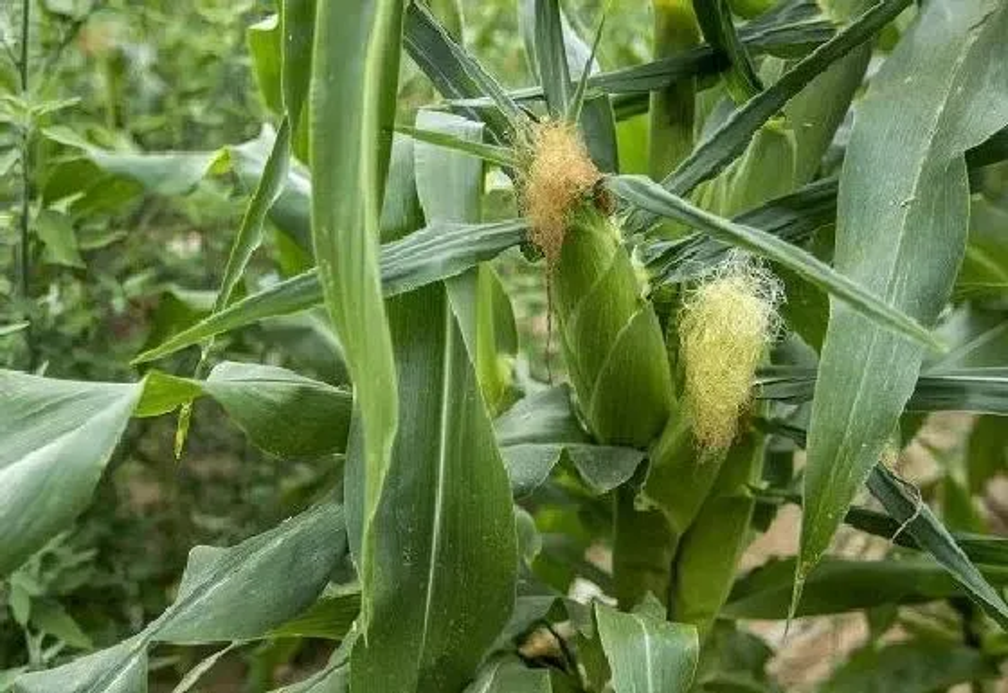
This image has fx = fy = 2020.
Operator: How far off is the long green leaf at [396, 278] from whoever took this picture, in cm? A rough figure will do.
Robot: 110cm.
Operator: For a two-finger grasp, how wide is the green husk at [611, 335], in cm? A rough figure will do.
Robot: 6cm.
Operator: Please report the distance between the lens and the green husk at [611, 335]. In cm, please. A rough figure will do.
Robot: 123cm.
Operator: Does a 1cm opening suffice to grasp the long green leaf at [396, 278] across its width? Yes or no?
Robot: No.
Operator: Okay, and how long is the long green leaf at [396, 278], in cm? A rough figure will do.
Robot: 23cm.
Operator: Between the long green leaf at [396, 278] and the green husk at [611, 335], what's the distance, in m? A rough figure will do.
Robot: 0.18m.
